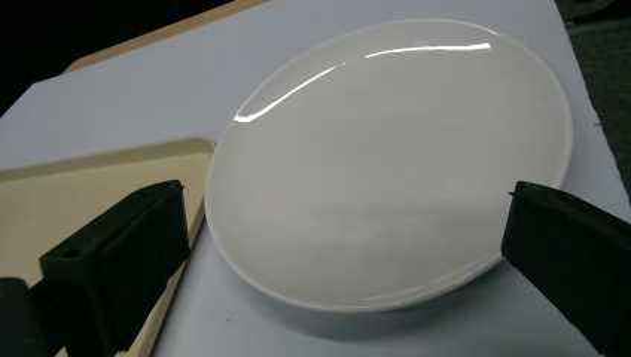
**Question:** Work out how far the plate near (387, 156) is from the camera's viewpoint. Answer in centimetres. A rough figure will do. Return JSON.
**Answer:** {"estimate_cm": 18}

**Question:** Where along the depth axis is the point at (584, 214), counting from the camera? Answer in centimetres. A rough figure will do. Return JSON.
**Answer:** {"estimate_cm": 6}

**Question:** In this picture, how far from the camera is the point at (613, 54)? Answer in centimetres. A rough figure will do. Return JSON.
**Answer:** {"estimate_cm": 95}

